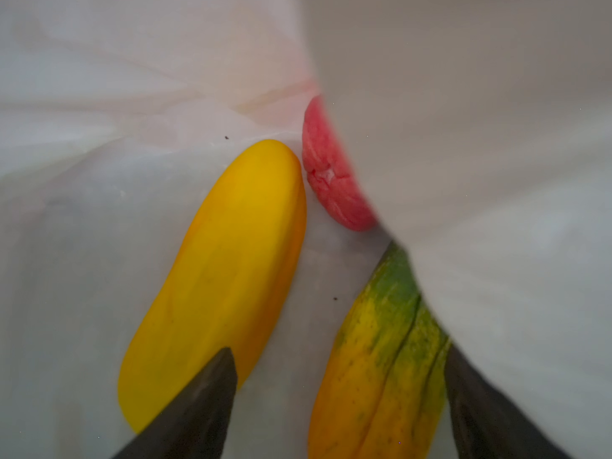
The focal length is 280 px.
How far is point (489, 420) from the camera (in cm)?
7.1
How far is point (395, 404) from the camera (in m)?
0.112
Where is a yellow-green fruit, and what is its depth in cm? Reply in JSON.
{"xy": [386, 369], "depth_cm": 11.7}
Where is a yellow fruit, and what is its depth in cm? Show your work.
Pixel: (229, 268)
Edges: (172, 268), (276, 321)
Apparent span = sqrt((276 - 172)**2 + (321 - 268)**2) = 117 px
True span ~ 5.2 cm
Depth = focal length * true span / apparent span = 280 * 5.2 / 117 = 12.4 cm
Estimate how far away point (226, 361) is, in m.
0.092
